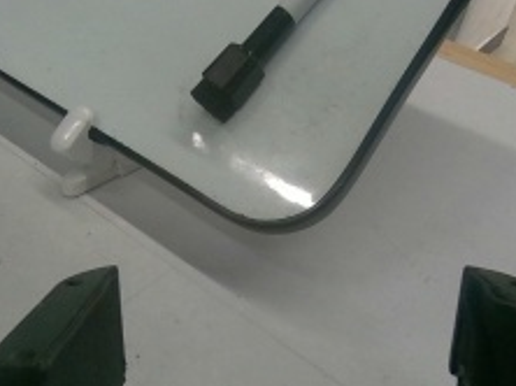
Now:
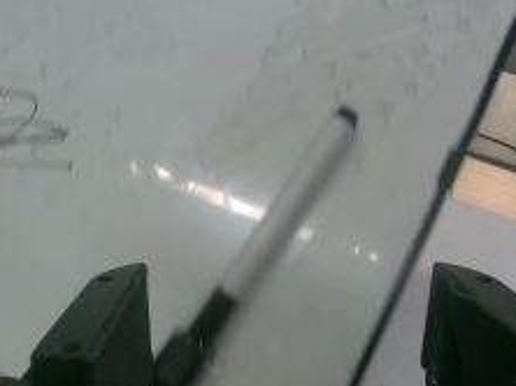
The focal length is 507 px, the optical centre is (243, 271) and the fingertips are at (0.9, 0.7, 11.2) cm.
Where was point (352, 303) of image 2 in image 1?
[398, 33]
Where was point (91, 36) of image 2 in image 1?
out of view
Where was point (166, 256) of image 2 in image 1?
out of view
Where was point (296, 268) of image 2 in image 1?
out of view
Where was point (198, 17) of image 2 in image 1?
out of view
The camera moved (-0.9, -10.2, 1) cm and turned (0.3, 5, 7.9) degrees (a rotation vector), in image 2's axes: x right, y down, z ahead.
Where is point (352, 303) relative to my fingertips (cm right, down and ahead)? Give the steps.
In image 1: (398, 33)
Lens distortion: small
Without the rotation = (398, 33) rotated by (-0.3, -5, -7.9) degrees = (318, 25)
Parallax in y = 25 - 303 = -278 px
Pixels from centre = 25 - 271 = -246 px
Depth = (focal length · move down - pixels from centre · move ahead) / parallax = (507 · (-10.2) - (-246) · 1) / (-278) = (-5171.4 - (-246)) / (-278) = -4925.4 / (-278) = 17.7 cm
Right of the camera = (x - centre x) · depth / focal length = (352 - 243) · 17.7 / 507 = 3.8 cm
Down from the camera = (y - centre y) · depth / focal length = (303 - 271) · 17.7 / 507 = 1.1 cm
From the fingertips = (right, down, depth) - fingertips = (3.8, 1.1, 17.7) - (0.9, 0.7, 11.2) = (2.9, 0.4, 6.5) cm
Would closing now pinch that exact spot? no
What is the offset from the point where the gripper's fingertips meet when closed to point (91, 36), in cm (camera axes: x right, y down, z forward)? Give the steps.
In image 1: out of view, so can't triangulate
Depth ≈ 21.6 cm
Right of the camera = (x - centre x) · depth / focal length = (91 - 243) · 21.6 / 507 = -6.5 cm
Down from the camera = (y - centre y) · depth / focal length = (36 - 271) · 21.6 / 507 = -10.0 cm
From the fingertips = (right, down, depth) - fingertips = (-6.5, -10.0, 21.6) - (0.9, 0.7, 11.2) = (-7.4, -10.7, 10.4) cm
Would closing now pinch that exact spot? no
